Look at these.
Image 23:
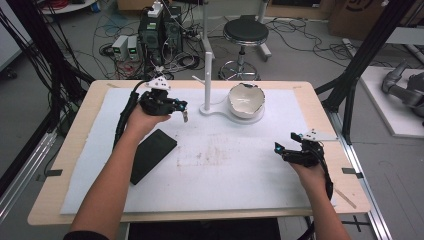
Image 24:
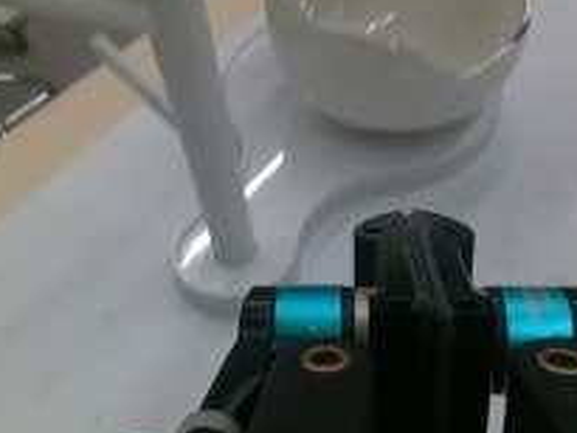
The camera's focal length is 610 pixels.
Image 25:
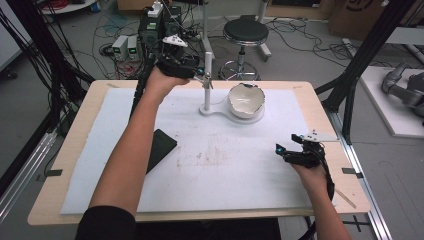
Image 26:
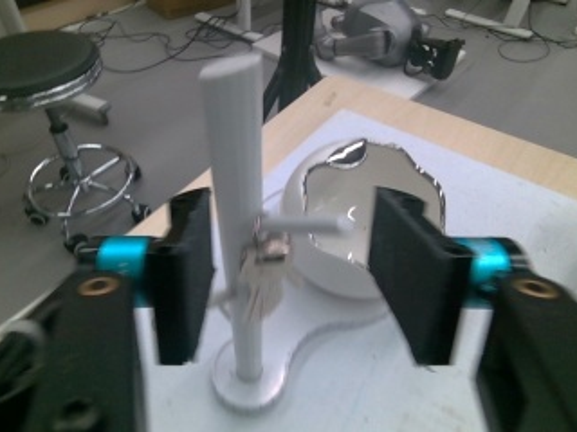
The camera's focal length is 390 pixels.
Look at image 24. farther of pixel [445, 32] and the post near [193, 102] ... Pixel [445, 32].
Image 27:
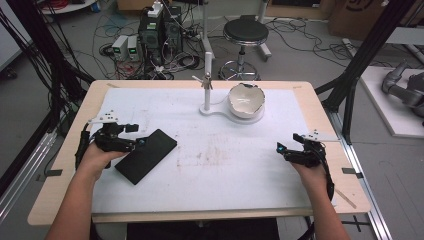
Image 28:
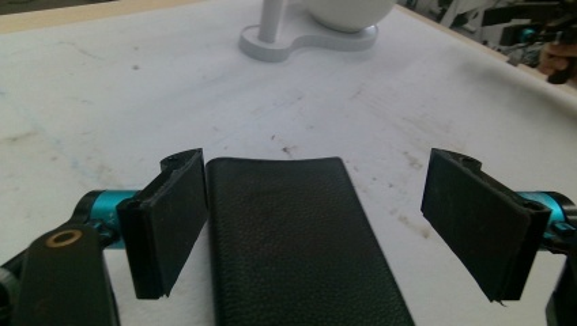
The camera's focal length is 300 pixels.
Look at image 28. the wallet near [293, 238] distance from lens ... 15.8 cm.
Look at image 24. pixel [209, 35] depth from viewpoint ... 21.2 cm.
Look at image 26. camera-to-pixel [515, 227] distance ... 43.6 cm.
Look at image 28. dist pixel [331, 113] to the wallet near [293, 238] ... 15.6 cm.
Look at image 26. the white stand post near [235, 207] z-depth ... 15.8 cm.
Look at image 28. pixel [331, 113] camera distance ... 28.2 cm.
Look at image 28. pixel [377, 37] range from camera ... 45.6 cm.
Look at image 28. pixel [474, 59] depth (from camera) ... 49.6 cm.
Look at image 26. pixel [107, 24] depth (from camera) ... 216.7 cm.
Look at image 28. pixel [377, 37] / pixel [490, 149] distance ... 24.4 cm.
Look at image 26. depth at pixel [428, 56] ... 178.1 cm.
